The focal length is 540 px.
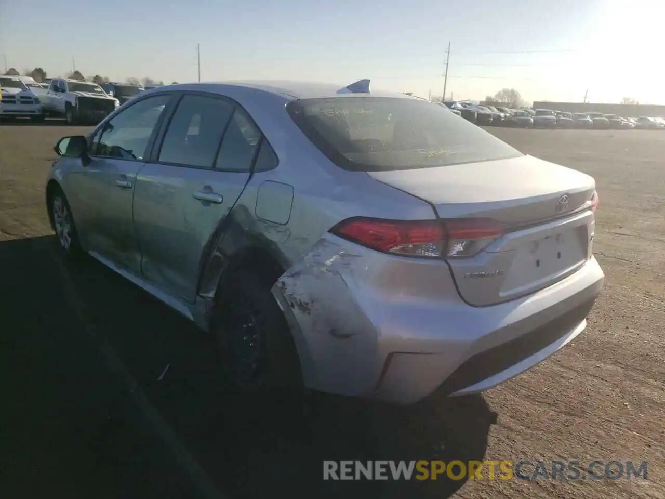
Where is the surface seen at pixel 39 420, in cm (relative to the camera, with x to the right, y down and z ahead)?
(-151, 88, 280)

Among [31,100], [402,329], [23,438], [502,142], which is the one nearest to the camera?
[402,329]

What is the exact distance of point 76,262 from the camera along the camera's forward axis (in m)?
5.16

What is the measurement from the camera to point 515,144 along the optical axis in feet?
76.5

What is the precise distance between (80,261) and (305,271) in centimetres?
353

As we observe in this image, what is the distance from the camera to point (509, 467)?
2566mm

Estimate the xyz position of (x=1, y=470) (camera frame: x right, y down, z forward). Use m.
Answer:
(-1.49, 0.99, 2.45)

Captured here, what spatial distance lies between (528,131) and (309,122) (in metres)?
38.6

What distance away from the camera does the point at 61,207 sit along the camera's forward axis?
5.21 metres

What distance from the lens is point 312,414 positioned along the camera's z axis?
293 centimetres

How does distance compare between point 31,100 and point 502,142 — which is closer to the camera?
point 502,142

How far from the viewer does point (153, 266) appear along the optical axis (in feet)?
12.4

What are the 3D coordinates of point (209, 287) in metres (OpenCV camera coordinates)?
(-0.72, 0.22, 3.16)

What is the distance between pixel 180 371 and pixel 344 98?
193 cm

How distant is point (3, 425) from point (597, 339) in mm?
3708

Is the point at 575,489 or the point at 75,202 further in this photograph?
the point at 75,202

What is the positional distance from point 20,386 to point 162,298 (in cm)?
97

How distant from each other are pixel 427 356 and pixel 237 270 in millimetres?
1166

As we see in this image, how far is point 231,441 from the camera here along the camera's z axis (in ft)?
8.84

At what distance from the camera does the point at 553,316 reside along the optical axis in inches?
103

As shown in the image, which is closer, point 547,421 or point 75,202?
point 547,421

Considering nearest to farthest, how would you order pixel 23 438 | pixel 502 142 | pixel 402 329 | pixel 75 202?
pixel 402 329, pixel 23 438, pixel 502 142, pixel 75 202

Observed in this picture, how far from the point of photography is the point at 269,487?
239 cm
